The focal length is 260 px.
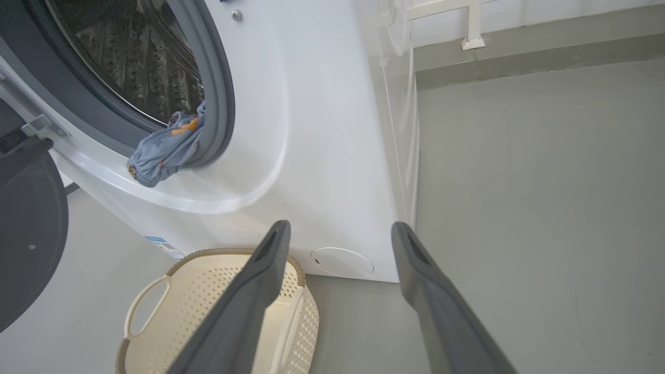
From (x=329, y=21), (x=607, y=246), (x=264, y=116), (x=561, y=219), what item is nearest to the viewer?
(x=329, y=21)

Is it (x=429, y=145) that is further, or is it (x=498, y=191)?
(x=429, y=145)

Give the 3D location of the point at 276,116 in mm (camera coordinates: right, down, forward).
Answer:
(-55, -67, 247)

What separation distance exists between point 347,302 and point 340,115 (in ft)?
1.149

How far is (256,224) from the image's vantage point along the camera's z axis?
0.383 meters

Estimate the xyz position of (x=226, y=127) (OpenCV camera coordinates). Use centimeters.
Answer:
(-11.8, -6.4, 28.0)

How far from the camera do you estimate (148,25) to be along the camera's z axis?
538 millimetres

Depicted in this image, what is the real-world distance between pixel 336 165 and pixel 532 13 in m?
0.921

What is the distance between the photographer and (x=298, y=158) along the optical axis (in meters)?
0.263

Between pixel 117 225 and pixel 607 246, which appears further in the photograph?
pixel 117 225

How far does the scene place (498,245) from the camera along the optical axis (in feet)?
1.408

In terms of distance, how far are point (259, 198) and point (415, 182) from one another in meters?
0.326

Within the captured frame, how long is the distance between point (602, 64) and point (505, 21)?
11.60 inches

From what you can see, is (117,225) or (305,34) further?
(117,225)

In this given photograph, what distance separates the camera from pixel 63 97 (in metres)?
0.330

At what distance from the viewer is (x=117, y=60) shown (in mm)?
458

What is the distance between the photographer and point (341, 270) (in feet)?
1.425

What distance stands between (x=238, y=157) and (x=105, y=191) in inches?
12.42

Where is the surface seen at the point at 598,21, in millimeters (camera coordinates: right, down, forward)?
(772, -477, 681)

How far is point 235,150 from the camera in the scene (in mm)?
307

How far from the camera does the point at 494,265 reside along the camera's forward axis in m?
0.410

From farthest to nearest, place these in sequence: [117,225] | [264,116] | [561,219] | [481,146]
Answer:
[117,225]
[481,146]
[561,219]
[264,116]

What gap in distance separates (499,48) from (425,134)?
36.8 cm
